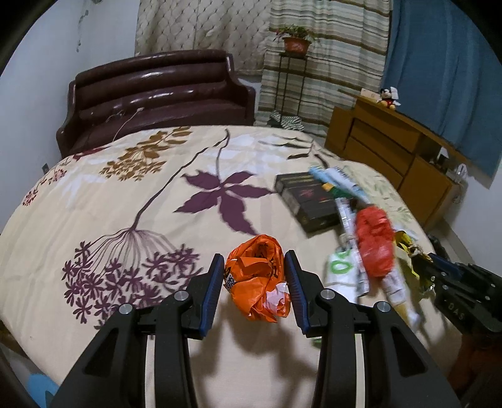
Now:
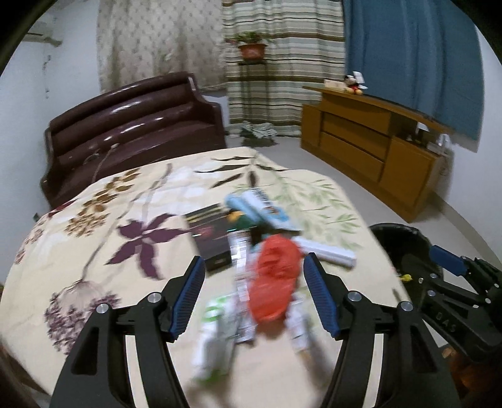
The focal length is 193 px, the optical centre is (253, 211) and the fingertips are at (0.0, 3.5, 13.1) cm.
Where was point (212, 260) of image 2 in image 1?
[318, 220]
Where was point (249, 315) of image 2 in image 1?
[364, 270]
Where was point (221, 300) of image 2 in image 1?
[341, 255]
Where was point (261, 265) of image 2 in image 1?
[371, 228]
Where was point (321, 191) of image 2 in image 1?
[381, 185]
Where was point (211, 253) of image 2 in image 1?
[317, 214]
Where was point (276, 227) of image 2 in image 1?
[366, 202]
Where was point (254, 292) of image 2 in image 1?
[369, 249]
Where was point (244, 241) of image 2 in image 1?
[348, 208]
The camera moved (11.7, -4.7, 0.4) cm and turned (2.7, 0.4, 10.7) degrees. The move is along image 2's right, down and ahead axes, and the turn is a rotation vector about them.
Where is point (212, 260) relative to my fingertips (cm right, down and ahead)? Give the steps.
In image 1: (318, 220)
Lens distortion: small
Corrected for the turn = (318, 220) rotated by (-2.7, -0.4, -10.7) degrees = (318, 217)
Disparity in x = 318 - 212 = 106 px
Pixels from centre = 318 - 253 = 65 px
Depth = (focal length · move right - pixels from centre · move ahead) / disparity = (193 · 11.7 - 65 · 0.4) / 106 = (2258.1 - 26) / 106 = 2232.1 / 106 = 21.1 cm
Right of the camera ≈ -4.7 cm
Down from the camera ≈ 5.6 cm
Offset = (right, down, depth) - fingertips = (-4.7, 5.6, 21.1) - (0.0, 3.5, 13.1) = (-4.7, 2.1, 8.0) cm
Is that point where the fingertips would close? no
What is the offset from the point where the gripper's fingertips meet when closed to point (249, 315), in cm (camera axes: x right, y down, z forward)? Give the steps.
In image 1: (364, 270)
Lens distortion: too large to triangulate
Estimated depth ≈ 15.0 cm
Right of the camera ≈ -0.4 cm
Down from the camera ≈ 9.1 cm
Offset = (right, down, depth) - fingertips = (-0.4, 9.1, 15.0) - (0.0, 3.5, 13.1) = (-0.4, 5.6, 1.9) cm
Is that point where the fingertips would close? no
